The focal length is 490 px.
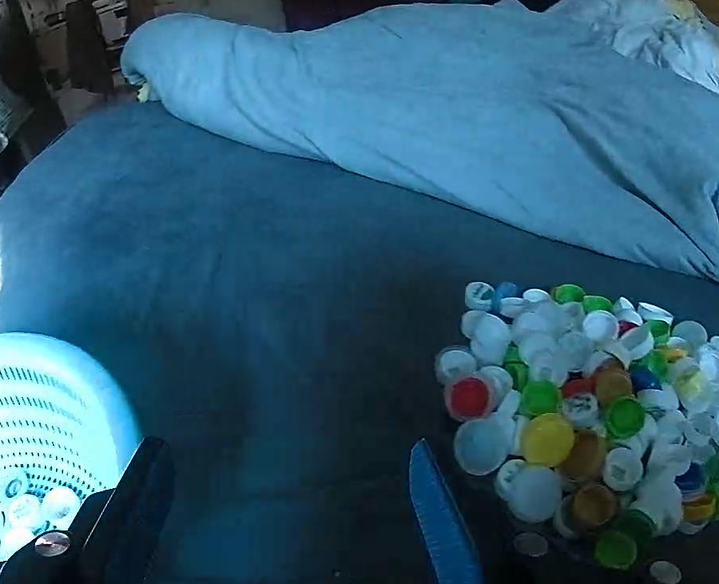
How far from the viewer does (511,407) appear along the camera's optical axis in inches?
13.15

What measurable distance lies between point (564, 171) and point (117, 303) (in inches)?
22.06

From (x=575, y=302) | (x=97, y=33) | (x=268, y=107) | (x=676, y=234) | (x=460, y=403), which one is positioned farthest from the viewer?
(x=97, y=33)

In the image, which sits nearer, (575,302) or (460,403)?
(460,403)

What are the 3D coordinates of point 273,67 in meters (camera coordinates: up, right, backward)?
(0.430, -0.150, -0.856)

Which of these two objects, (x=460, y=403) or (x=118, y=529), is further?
(x=460, y=403)

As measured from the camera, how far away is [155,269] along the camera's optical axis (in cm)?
53.8

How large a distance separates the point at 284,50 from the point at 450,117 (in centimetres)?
41.4

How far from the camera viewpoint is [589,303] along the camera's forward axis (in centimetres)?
43.4

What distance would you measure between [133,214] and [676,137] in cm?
74.9

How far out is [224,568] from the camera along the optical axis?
261 mm

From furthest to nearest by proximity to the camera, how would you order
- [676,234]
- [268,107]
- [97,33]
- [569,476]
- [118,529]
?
[97,33], [268,107], [676,234], [569,476], [118,529]

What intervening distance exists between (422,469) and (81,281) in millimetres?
555

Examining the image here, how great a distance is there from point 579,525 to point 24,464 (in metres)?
0.409

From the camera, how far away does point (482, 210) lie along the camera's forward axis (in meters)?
0.593

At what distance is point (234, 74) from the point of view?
84.8cm

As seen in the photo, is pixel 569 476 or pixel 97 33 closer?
pixel 569 476

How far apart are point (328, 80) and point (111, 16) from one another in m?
3.924

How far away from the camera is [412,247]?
54.5 centimetres

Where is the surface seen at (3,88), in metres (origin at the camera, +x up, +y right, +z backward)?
(0.870, -1.394, -1.476)

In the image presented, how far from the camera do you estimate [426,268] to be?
0.514m

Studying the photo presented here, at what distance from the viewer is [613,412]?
1.015 feet

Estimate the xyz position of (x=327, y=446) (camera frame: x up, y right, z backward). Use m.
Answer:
(-0.111, -0.021, -0.340)
